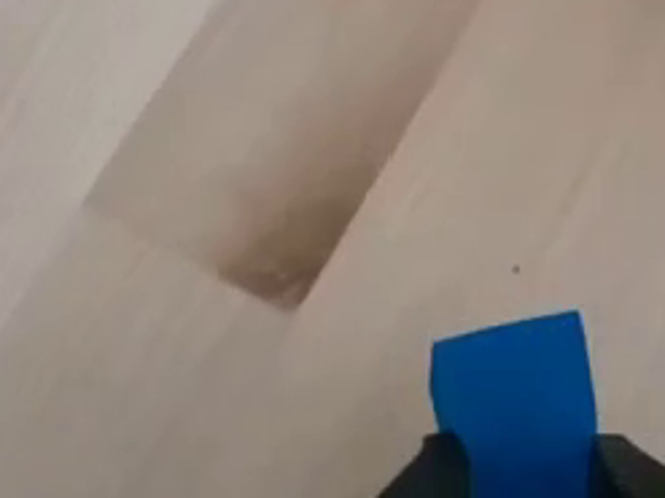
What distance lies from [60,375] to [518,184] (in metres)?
0.088

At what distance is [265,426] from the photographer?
5.85 inches

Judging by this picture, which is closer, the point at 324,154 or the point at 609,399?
the point at 609,399

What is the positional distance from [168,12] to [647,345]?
0.111 m

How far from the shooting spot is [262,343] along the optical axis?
15.3 centimetres

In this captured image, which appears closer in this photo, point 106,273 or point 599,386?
point 599,386

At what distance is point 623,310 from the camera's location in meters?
0.144

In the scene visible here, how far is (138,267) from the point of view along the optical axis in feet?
0.531

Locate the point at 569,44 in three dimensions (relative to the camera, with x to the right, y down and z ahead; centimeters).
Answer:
(4.4, -3.8, 16.1)

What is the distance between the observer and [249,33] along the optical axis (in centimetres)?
17.4

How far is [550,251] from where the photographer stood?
149 millimetres

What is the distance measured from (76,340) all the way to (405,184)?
2.54 inches

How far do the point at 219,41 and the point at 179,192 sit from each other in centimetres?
3.1

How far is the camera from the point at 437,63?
165 millimetres

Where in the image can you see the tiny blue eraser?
(512, 491)

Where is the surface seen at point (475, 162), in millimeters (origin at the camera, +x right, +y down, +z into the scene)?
(26, -15, 157)

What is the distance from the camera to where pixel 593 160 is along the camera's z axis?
153mm
